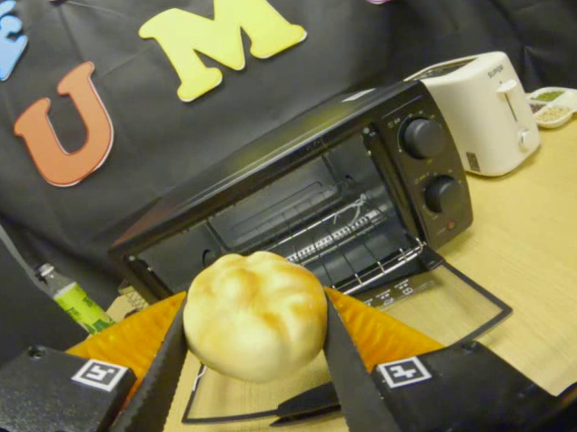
> Hey, which is nearer the camera, the white pop-up toaster at (484,111) or the black toaster oven at (303,192)?
A) the white pop-up toaster
B) the black toaster oven
A
> Hey, which is nearer the camera, the green label at (75,301) or pixel (146,57)?
A) the green label at (75,301)
B) pixel (146,57)
A
> Hey, which is nearer the camera, pixel (386,278) or pixel (220,294)?
A) pixel (220,294)
B) pixel (386,278)
A
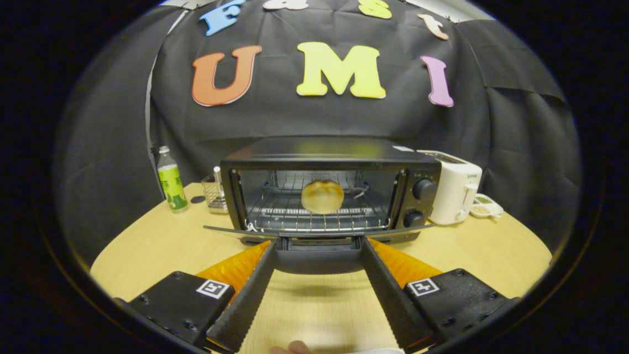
> Hey, which is nearer the camera, the green bottle at (171,180) or the white toaster at (455,188)?
A) the white toaster
B) the green bottle
A
> Hey, which is nearer the camera, pixel (393,90) or pixel (169,177)?
A) pixel (169,177)
B) pixel (393,90)
A
> Hey, which is nearer the camera, pixel (446,217) or pixel (256,61)?
A) pixel (256,61)
B) pixel (446,217)
B
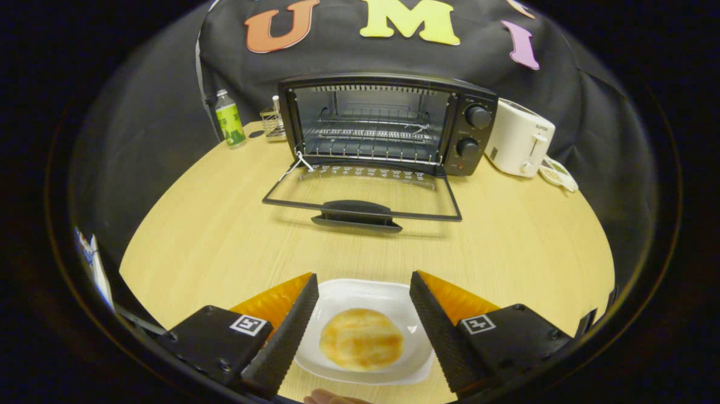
> Hey, which is nearer the camera, the wooden table at (518,244) or the toaster oven at (390,124)?
A) the toaster oven
B) the wooden table
B
> Hey, which is nearer the camera, the green label at (229,119) or the white toaster at (520,139)?
A) the white toaster
B) the green label
A
> Hey, which is nearer the camera, the white square plate at (348,297) or pixel (257,130)?
A) the white square plate at (348,297)
B) pixel (257,130)
A
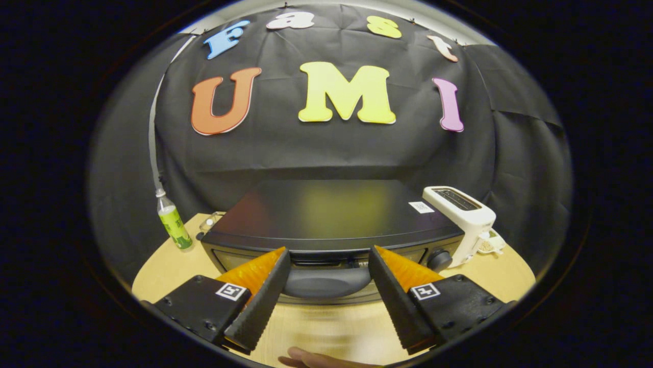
> Hey, which is nearer the camera, pixel (434,135) or the white pop-up toaster at (466,217)?
A) pixel (434,135)
B) the white pop-up toaster at (466,217)
B
> Hey, which is nearer the camera, pixel (365,68) or pixel (459,173)?
A) pixel (459,173)
B) pixel (365,68)
B
> Hey, which is nearer the camera, pixel (444,153) or pixel (398,89)?
A) pixel (398,89)
B) pixel (444,153)
A
